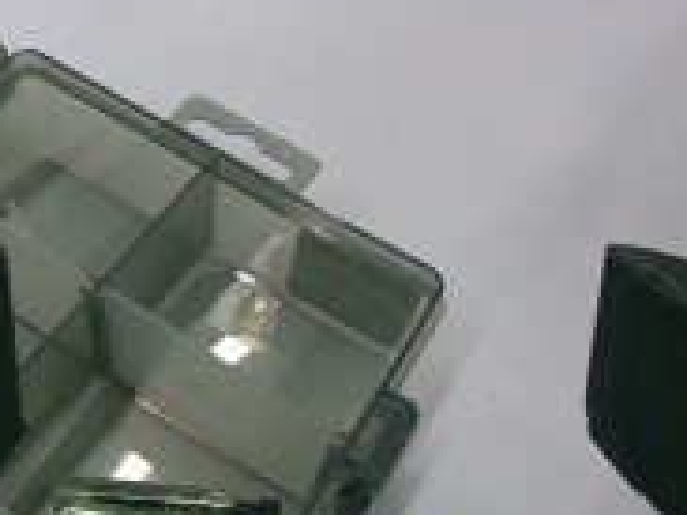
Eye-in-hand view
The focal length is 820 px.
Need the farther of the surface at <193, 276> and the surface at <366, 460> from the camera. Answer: the surface at <193, 276>
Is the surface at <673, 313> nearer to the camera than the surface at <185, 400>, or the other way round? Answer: the surface at <673, 313>
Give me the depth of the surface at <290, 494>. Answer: 0.193 metres
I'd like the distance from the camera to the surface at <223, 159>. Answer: 0.199 metres
